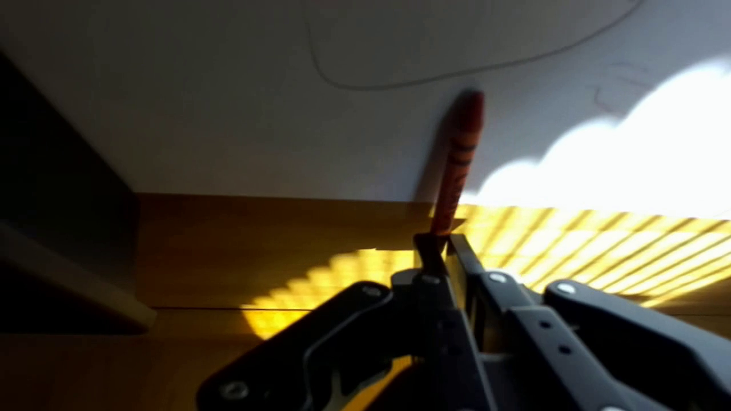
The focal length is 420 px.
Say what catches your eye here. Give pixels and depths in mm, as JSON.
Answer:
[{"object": "red crayon", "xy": [457, 165], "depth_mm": 127}]

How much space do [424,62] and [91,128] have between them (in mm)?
98

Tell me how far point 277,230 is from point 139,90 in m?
0.09

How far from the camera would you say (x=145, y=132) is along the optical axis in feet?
0.41

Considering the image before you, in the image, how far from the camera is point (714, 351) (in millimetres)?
94

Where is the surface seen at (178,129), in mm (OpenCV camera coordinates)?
(-55, -23, 123)

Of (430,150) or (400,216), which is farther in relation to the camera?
(400,216)

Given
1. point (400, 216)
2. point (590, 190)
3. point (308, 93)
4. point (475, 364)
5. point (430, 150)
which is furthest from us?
point (400, 216)

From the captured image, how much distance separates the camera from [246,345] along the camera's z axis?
1.160 feet

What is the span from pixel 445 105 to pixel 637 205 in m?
0.10

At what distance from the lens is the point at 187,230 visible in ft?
0.63

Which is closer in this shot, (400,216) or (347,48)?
(347,48)

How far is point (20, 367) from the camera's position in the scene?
13.58 inches

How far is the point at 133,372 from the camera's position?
345mm

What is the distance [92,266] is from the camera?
0.417 ft

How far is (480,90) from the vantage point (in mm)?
106

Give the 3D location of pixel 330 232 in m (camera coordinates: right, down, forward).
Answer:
(-0.017, 0.011, 0.189)

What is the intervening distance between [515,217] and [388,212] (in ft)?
0.17
